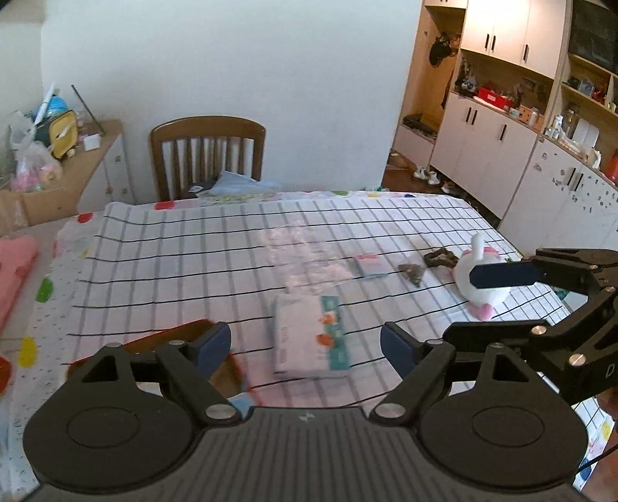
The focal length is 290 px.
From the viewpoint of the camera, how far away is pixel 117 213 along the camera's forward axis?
45.5 cm

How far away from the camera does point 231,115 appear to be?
3.463 ft

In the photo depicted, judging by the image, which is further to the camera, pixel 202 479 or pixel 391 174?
pixel 391 174

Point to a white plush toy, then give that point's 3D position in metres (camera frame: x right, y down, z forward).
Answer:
(484, 296), at (0.287, 0.063, 0.400)

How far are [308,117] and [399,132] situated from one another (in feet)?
7.209

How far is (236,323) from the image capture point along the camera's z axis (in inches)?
14.26

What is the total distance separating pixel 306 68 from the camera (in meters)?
1.017

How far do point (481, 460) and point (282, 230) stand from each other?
1.627 ft

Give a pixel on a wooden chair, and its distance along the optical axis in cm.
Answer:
(207, 155), 107.8 cm

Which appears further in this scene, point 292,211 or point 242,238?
point 292,211

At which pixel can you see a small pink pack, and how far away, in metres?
(370, 266), 0.467 metres

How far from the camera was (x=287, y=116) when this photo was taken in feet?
3.753

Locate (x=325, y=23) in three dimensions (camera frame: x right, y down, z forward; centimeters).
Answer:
(8.0, -95.7, 89.5)

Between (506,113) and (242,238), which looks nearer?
(242,238)

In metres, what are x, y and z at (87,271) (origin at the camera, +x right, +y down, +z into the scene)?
(-0.349, 0.023, 0.364)

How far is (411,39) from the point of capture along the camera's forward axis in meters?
1.025

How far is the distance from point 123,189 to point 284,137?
71.6 cm

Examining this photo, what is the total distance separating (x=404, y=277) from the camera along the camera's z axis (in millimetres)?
470

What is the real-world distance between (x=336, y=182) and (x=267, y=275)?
113.3cm

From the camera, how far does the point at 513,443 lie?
37 mm

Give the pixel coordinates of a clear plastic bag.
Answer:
(297, 255)
